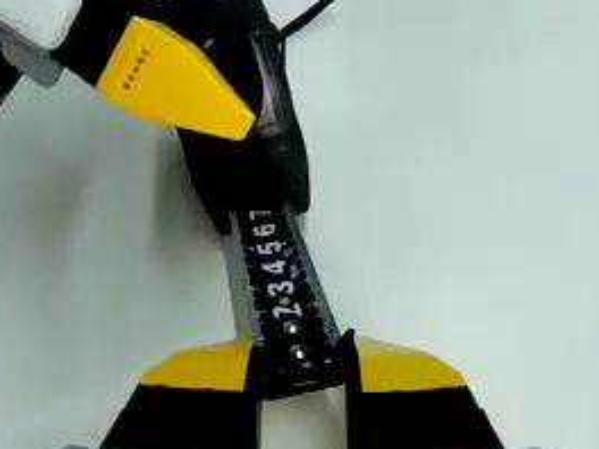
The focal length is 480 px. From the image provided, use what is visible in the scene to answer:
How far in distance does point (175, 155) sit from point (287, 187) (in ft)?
0.32

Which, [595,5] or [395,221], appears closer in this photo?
[395,221]

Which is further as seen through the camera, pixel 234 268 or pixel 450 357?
pixel 234 268

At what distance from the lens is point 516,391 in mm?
126

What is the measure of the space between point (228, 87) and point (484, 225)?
106mm

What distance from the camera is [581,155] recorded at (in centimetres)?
18.8

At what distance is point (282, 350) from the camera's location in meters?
0.12

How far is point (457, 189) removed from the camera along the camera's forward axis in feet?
0.63

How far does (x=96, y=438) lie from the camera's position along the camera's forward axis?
0.440 ft

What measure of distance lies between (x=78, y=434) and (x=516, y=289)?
0.492ft

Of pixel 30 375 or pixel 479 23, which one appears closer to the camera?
pixel 30 375

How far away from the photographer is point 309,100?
0.26m

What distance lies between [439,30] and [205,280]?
23.6 centimetres

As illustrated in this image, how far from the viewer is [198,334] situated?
161 mm

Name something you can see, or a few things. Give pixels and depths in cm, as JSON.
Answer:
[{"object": "blade", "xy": [266, 268], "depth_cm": 14.7}]

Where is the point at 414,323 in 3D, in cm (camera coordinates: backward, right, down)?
(-15.1, 3.6, 3.3)

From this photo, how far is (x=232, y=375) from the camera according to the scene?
9.6cm

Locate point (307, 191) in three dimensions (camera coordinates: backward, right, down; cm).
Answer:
(-17.9, 0.3, -1.2)
